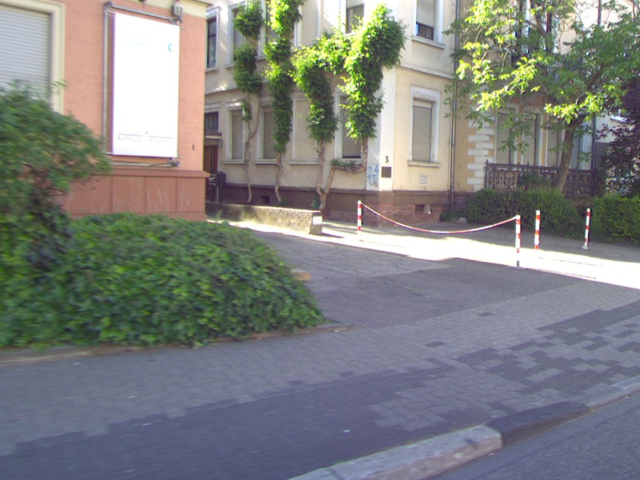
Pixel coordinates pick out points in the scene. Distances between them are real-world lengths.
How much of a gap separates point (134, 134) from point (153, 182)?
40.5 inches

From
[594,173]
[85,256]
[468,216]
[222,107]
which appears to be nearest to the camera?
[85,256]

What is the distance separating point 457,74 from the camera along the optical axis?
47.3 ft

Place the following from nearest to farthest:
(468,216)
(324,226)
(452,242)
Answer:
(452,242) → (324,226) → (468,216)

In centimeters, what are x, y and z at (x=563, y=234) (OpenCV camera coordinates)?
(641, -11, 1455)

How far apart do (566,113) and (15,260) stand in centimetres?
1086

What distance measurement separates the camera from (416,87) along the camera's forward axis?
16.7m

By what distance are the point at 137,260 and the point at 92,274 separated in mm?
383

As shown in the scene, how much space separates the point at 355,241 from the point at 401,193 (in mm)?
4124

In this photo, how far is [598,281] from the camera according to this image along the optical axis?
28.8ft

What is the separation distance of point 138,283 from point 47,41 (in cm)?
762

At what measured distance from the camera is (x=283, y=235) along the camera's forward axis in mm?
13866

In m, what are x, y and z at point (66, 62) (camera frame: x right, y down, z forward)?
(-4.56, -3.11, 10.89)

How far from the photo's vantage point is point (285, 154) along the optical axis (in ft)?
64.5

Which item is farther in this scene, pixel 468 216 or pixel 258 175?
pixel 258 175

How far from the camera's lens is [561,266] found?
9966 mm

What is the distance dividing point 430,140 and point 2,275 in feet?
46.0

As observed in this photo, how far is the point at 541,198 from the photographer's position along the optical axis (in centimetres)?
1502

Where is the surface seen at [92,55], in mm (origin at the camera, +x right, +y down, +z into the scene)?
(-4214, -3339, 11155)

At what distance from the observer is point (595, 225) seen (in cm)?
1538

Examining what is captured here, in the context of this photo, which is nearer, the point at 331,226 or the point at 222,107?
the point at 331,226

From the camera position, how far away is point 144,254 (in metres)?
5.55

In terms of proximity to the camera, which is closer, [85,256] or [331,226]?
[85,256]
